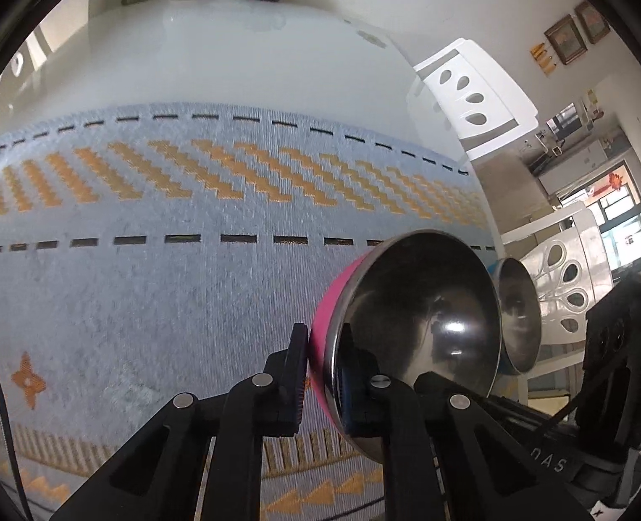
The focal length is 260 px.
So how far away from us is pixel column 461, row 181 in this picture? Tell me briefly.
It's roughly 33.1 cm from the lens.
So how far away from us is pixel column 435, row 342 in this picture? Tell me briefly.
It's roughly 15.4 cm from the lens.
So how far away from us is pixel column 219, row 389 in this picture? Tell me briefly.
It's roughly 13.7 cm from the lens.
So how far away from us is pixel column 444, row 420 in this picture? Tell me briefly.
It's roughly 6.0 cm from the lens.
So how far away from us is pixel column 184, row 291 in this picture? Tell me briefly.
It's roughly 14.8 cm from the lens.
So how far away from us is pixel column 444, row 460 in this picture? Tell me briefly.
It's roughly 5.0 cm from the lens.
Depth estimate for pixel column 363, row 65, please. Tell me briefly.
That's 35.7 cm.
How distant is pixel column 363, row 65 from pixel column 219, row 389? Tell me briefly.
They're about 49.8 cm apart.
